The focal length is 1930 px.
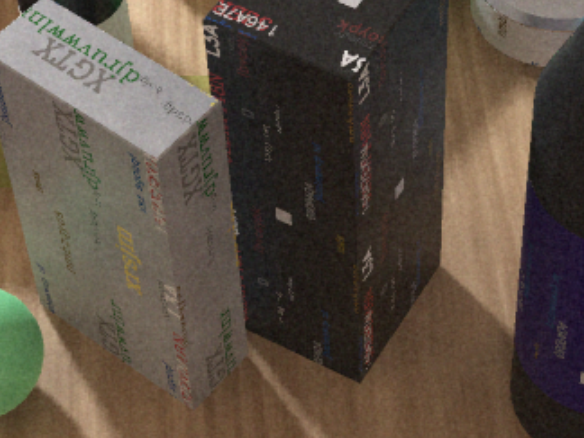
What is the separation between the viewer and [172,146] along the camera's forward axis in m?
0.701

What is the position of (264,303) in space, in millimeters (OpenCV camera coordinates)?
(-12, 36, 829)

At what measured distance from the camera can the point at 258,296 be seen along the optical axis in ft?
2.712

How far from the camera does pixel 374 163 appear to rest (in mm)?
735

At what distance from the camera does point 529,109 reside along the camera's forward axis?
92.6 centimetres

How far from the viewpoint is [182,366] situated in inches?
31.72

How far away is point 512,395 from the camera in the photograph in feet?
2.695

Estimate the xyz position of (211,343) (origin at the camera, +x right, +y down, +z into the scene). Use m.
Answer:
(-0.034, 0.052, 0.810)

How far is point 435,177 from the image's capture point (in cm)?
81.3

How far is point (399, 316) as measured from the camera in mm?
846

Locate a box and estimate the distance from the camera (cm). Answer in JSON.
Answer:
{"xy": [121, 197], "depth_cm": 73.6}
